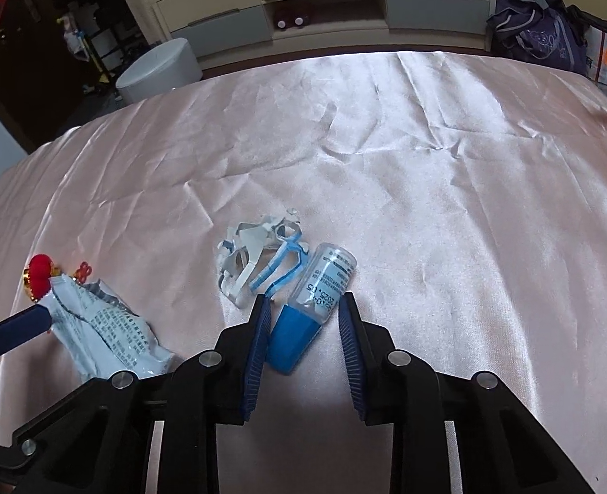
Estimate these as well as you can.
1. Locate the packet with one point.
(105, 328)
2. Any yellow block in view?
No
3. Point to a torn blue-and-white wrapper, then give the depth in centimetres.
(263, 260), 13.4cm
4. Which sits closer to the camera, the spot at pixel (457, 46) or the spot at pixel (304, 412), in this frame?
The spot at pixel (304, 412)
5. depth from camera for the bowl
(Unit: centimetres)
Can't see any bowl
